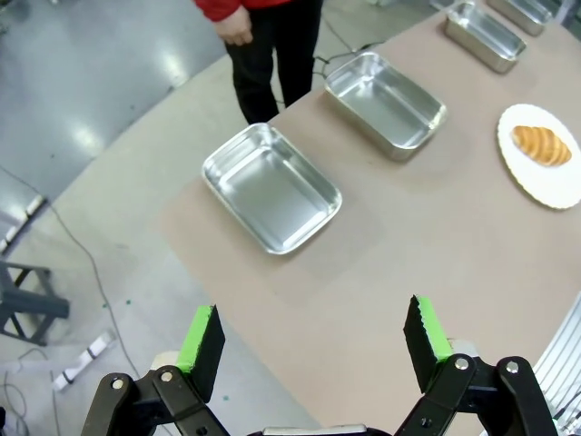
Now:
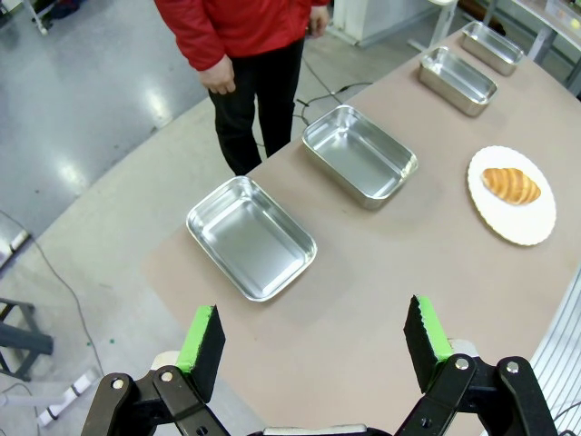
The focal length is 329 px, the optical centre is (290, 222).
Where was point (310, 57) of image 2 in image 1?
[330, 16]
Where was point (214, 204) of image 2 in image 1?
[232, 153]
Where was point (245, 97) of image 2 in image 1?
[263, 50]
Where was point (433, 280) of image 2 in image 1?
[462, 238]
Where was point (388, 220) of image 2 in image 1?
[416, 172]
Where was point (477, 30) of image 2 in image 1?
out of view
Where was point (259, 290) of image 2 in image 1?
[279, 243]
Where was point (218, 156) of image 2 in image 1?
[236, 113]
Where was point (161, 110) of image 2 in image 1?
[177, 69]
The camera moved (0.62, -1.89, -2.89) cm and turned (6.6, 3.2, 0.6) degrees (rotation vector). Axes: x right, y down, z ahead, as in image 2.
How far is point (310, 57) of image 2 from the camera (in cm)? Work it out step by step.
In image 1: (330, 16)
Lens distortion: too large to triangulate
Depth ≈ 202.0 cm
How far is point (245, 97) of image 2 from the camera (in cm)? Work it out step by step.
In image 1: (263, 50)
Lens distortion: too large to triangulate
Depth ≈ 99.3 cm
